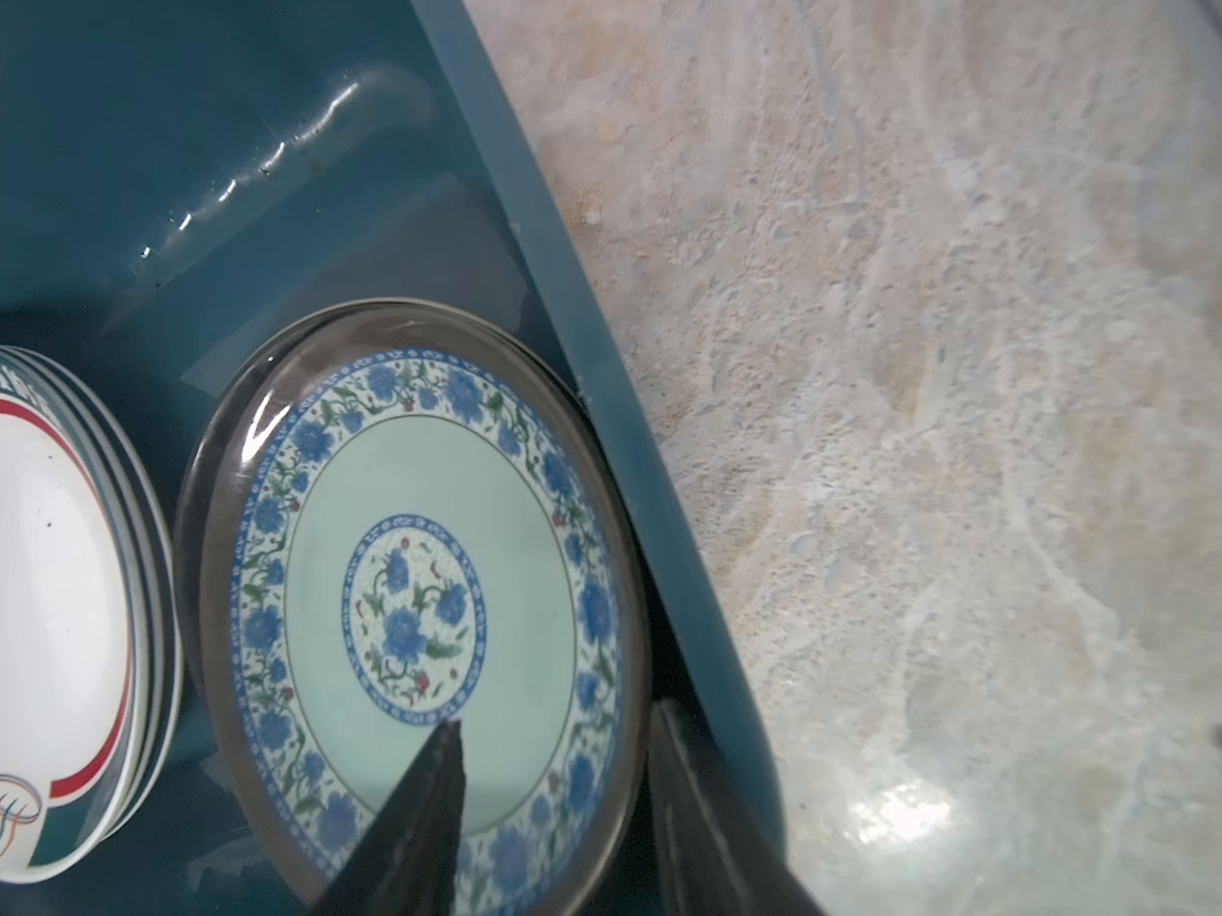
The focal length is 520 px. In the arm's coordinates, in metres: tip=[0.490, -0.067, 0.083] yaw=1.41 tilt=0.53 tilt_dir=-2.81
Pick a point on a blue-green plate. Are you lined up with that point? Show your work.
Blue-green plate: at (420, 571)
Spot straight below the gripper: (595, 700)
Gap right in the image: about -0.055 m
Gap up in the image: about 0.019 m
Image right, in the arm's axes = (cos(yaw), sin(yaw)) = (cos(1.41), sin(1.41)) = (0.160, 0.987)
Image up, in the arm's axes = (-sin(yaw), cos(yaw)) = (-0.987, 0.160)
Move = gap right * image right + gap up * image up = -0.055 * (0.160, 0.987) + 0.019 * (-0.987, 0.160) = (-0.028, -0.051) m
Target = tip + move = (0.490, -0.067) + (-0.028, -0.051) = (0.462, -0.118) m
Distance to move = sqrt((-0.028)^2 + (-0.051)^2) = 0.058 m
Lined up (within 0.02 m)? 0.058 >= 0.02, so no
